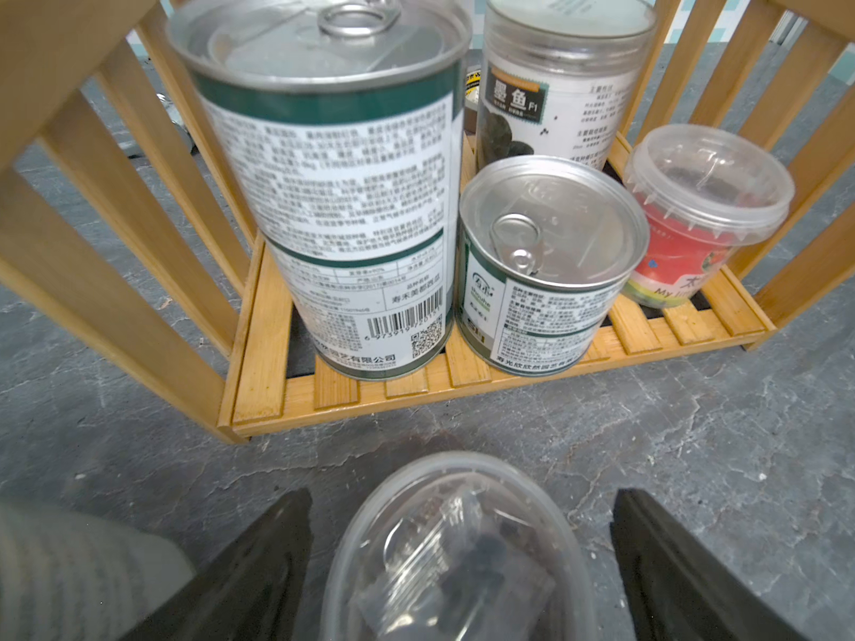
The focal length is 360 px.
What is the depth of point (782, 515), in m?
0.163
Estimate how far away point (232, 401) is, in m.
0.155
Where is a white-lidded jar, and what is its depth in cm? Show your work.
Position in the image: (728, 179)
Opposite edges: (707, 127), (709, 278)
Span in pixels = √((709 − 707)² + (278 − 127)²) = 151 px
Real span ≈ 7.1 cm
Distance = focal length × real span / span in pixels = 360 × 7.1 / 151 = 16.9 cm
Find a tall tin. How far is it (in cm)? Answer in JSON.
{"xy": [329, 85], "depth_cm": 7.2}
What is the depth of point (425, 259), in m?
0.118
